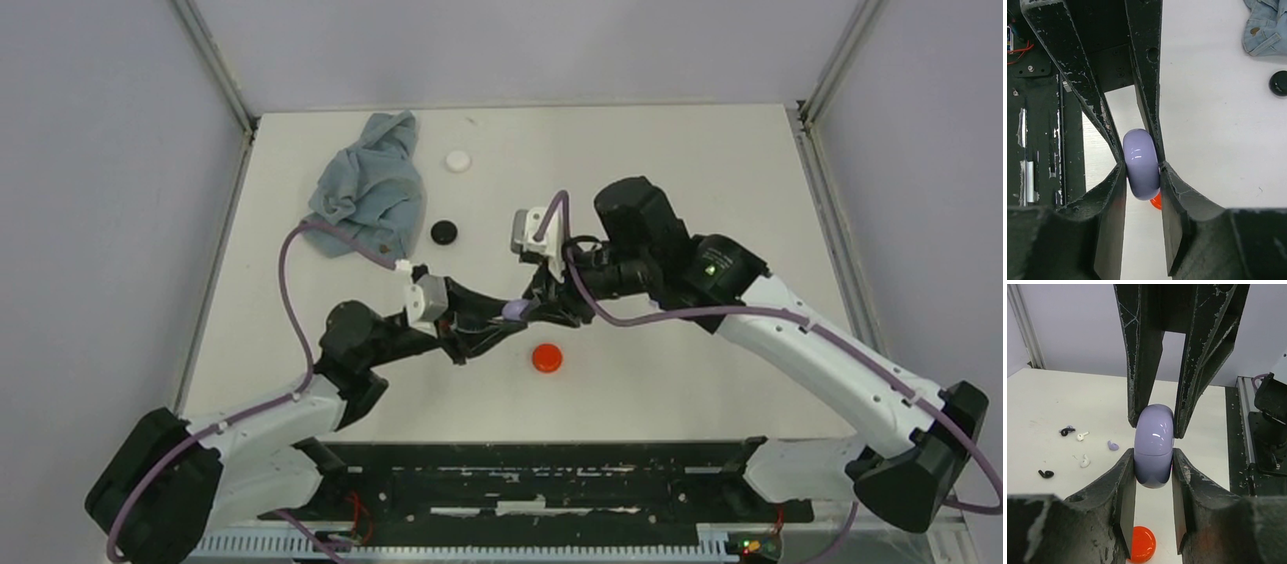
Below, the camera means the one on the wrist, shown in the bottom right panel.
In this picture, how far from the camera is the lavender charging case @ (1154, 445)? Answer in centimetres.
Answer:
Its depth is about 11.5 centimetres.
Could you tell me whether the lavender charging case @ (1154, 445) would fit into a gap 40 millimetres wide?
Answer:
Yes
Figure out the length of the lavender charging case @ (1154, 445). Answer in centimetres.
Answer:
4.7 centimetres or so.
